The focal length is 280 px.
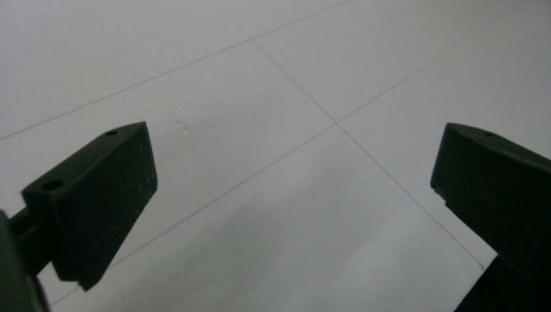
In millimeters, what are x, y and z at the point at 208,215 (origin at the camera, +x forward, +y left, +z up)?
(140, 33, -29)

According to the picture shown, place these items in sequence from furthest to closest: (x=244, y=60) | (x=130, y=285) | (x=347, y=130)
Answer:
1. (x=244, y=60)
2. (x=347, y=130)
3. (x=130, y=285)

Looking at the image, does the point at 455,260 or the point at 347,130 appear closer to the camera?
the point at 455,260

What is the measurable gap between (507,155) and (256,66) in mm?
159

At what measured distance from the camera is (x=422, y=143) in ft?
0.58

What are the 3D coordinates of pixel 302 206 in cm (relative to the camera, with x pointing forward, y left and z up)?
(14.8, -1.4, -2.6)

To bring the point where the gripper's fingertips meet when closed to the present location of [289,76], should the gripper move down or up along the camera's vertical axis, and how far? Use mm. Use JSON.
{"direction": "up", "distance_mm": 51}

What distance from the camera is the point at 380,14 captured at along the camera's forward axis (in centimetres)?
24.2

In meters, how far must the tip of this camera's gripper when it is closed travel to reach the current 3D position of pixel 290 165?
0.05

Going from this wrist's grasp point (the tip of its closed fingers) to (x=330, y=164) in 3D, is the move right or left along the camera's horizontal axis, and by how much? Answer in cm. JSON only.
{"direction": "right", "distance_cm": 2.7}

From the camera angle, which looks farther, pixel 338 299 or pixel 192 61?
pixel 192 61

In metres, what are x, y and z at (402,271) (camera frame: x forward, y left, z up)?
(0.137, -0.062, -0.056)

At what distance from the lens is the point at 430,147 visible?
0.580ft

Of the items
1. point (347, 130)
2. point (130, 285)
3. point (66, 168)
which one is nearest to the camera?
point (66, 168)

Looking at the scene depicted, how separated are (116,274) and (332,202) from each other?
0.11m

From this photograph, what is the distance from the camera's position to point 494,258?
0.14m

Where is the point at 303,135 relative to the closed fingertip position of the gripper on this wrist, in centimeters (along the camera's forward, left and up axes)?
(6.3, -1.2, 0.8)

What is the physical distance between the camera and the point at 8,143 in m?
0.15

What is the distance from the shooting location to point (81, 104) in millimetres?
165

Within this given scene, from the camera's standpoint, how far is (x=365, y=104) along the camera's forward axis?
189 millimetres

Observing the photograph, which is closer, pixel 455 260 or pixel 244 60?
pixel 455 260

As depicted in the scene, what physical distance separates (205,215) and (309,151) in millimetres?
68

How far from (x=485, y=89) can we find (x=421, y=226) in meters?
0.13

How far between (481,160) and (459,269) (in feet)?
0.31

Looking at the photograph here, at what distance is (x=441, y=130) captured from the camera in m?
0.18

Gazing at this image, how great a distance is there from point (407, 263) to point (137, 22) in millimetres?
235

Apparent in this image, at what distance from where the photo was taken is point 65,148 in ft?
0.49
